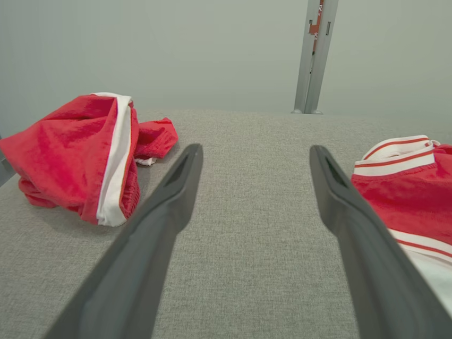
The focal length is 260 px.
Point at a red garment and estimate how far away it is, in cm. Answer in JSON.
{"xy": [71, 154], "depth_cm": 25.1}
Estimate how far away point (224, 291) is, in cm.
19.7
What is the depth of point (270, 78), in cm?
76.7
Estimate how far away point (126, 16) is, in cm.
67.2
